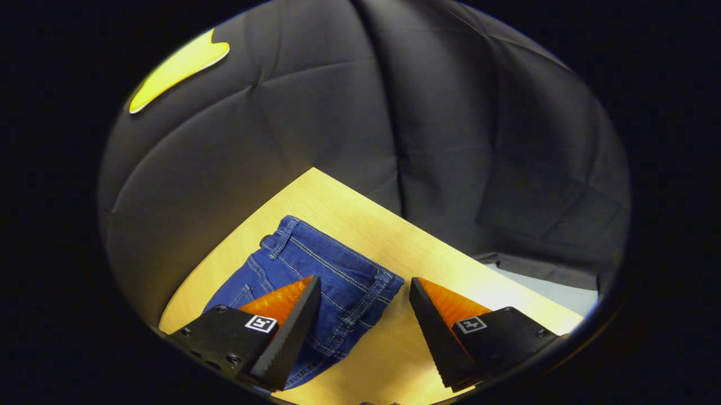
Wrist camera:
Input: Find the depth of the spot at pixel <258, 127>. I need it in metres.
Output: 0.199 m.
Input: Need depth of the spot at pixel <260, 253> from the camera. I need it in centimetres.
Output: I'd say 17.4 cm.
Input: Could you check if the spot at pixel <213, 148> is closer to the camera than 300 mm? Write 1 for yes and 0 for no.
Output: 1
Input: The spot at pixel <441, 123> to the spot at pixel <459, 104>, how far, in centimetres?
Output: That's roughly 6.1 cm.
